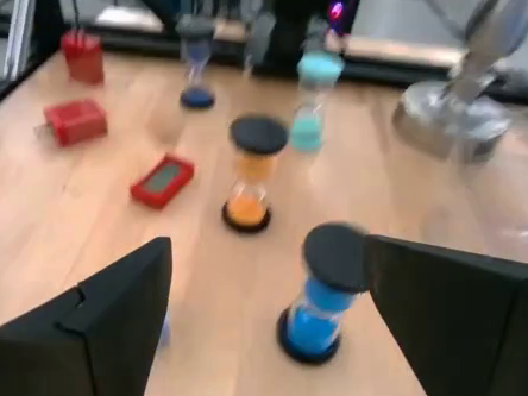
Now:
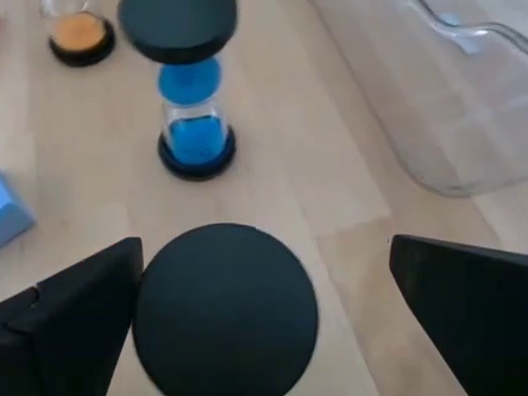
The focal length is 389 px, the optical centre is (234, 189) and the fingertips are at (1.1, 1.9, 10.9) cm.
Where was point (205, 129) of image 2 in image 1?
[321, 326]
